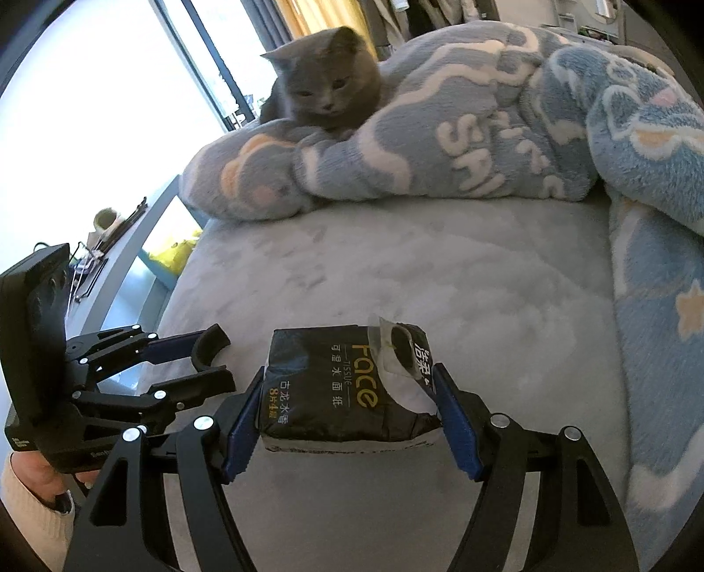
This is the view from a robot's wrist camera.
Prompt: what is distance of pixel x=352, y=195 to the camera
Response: 24.5 centimetres.

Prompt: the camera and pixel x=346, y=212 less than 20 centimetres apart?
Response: No.

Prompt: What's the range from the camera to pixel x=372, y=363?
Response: 10.5 centimetres.

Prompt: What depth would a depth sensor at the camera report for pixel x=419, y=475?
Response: 11.1 centimetres.

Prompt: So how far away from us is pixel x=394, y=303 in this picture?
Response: 18.3 centimetres.

